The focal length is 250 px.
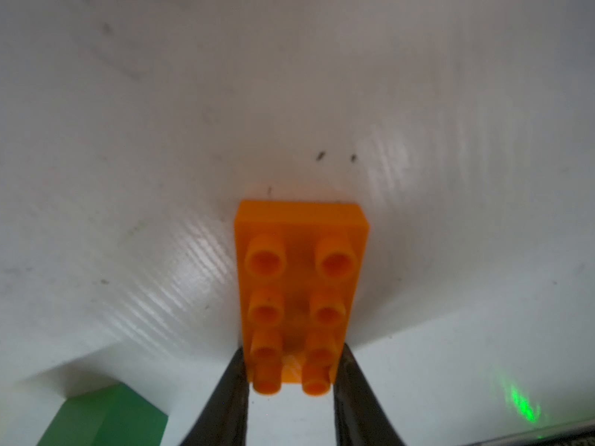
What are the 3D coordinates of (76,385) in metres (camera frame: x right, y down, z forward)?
(-0.089, 0.061, 0.096)

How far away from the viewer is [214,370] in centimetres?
9.9

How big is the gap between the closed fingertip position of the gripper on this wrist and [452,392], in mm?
83

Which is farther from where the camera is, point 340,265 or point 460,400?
point 460,400

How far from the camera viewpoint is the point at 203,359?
9.5 centimetres

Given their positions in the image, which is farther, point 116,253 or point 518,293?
point 518,293

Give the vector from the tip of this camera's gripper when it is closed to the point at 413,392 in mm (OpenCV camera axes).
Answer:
(57, 22, 22)

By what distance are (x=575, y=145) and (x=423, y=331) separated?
0.068 meters

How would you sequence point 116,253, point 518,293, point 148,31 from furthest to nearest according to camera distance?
point 518,293 → point 116,253 → point 148,31

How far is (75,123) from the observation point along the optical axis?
5.3cm

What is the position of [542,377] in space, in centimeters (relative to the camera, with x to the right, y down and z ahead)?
(11.0, 6.5, 12.0)

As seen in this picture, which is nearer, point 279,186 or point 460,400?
point 279,186

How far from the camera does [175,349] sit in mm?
91

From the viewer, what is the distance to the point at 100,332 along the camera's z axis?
8.3 cm

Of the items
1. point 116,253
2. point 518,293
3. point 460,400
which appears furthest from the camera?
point 460,400

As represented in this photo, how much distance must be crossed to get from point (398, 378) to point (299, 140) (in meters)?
0.105

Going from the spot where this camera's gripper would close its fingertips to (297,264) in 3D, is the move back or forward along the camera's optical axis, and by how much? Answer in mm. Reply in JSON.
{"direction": "back", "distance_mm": 29}

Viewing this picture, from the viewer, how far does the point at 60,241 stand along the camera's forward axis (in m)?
0.066

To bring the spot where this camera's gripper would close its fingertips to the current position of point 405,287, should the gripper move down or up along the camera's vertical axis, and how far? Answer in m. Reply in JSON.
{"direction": "up", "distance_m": 0.030}

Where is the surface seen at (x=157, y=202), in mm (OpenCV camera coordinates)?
(-37, -5, 64)

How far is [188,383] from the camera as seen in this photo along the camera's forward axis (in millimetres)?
101

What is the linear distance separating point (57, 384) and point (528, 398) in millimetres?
210

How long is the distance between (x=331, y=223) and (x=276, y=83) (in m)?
0.032

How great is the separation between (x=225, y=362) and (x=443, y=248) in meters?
0.087

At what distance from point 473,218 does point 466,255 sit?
0.042 feet

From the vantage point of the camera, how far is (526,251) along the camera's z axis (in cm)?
8.3

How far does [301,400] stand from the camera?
0.114m
